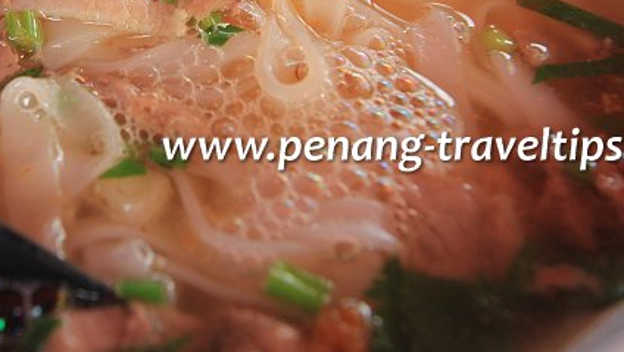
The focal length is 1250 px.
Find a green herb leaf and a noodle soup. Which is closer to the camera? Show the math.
Green herb leaf: at (439, 327), depth ≈ 16.7 cm
Noodle soup: at (200, 34), depth ≈ 20.5 cm
Compare the depths: 16.7 < 20.5
Closer: green herb leaf
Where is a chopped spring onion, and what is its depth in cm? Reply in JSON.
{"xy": [579, 18], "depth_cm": 21.0}
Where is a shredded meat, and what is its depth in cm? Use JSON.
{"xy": [89, 2], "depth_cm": 20.7}
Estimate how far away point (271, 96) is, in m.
0.195
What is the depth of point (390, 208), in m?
0.180
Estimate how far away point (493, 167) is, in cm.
18.8
